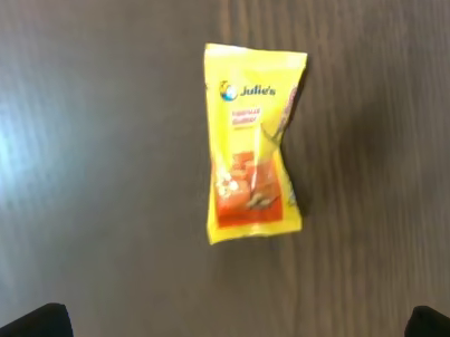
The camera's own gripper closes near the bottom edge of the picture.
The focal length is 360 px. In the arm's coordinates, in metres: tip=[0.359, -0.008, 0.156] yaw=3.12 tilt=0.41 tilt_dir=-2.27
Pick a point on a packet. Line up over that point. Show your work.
Packet: at (252, 77)
Where the gripper would land: (170, 212)
Offset right in the picture ≈ 0.051 m
Offset up in the picture ≈ 0.090 m
Picture right, in the arm's axes = (cos(yaw), sin(yaw)) = (cos(3.12), sin(3.12)) = (-1.000, 0.022)
Picture up, in the arm's axes = (-sin(yaw), cos(yaw)) = (-0.022, -1.000)
Move = offset right × picture right + offset up × picture up = 0.051 × (-1.000, 0.022) + 0.090 × (-0.022, -1.000) = (-0.053, -0.089) m
Target = tip + move = (0.359, -0.008) + (-0.053, -0.089) = (0.306, -0.097) m
Distance to move = √((-0.053)² + (-0.089)²) = 0.104 m
Already lined up (within 0.02 m)? 0.104 ≥ 0.02, so no
